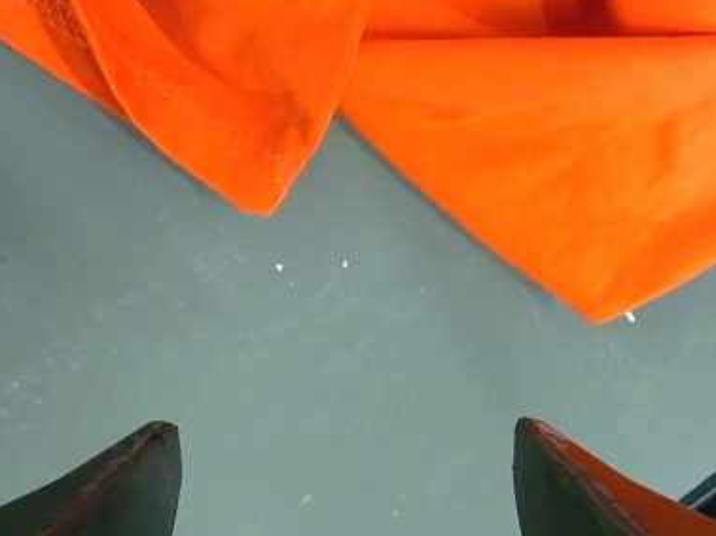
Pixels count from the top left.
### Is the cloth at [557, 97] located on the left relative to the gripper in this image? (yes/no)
No

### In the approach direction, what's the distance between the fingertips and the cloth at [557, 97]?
Depth-wise, along the approach, the cloth at [557, 97] lies in front of the fingers by 3.5 inches.

